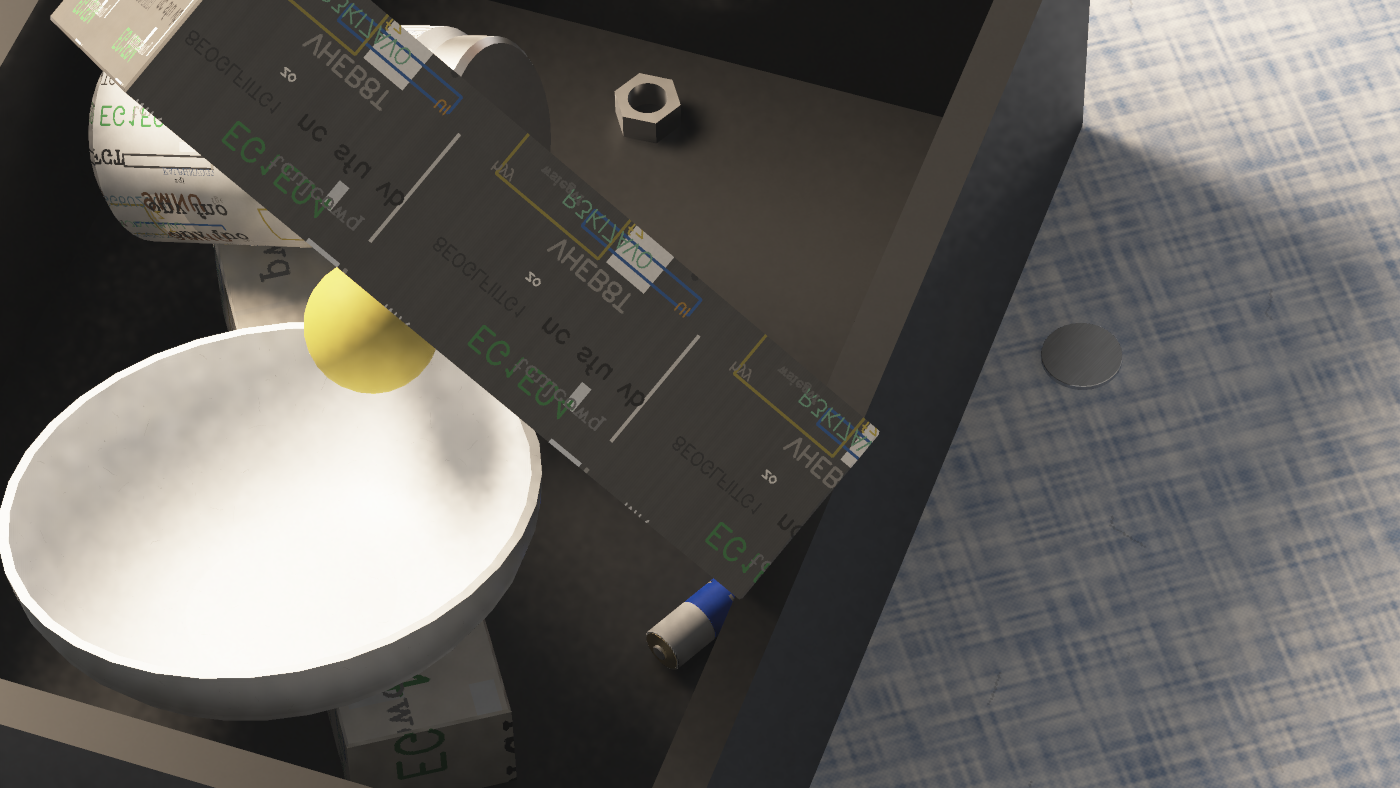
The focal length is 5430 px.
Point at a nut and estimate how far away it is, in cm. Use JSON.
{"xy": [647, 94], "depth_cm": 176.0}
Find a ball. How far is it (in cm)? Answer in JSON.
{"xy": [360, 338], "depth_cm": 157.0}
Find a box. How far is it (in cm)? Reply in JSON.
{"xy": [494, 260], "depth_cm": 140.0}
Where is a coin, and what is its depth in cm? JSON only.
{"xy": [1081, 356], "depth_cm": 169.8}
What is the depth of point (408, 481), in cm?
161.0
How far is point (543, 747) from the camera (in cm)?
160.9
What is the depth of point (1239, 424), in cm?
168.3
